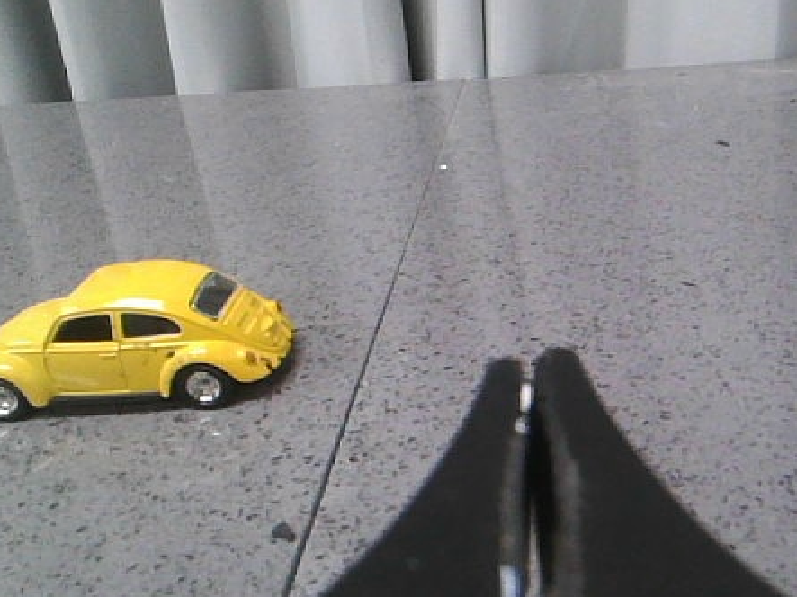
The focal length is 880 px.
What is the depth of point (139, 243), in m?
0.433
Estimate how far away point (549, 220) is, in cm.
42.4
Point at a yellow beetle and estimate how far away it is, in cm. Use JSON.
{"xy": [153, 326], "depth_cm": 29.3}
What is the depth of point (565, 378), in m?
0.104
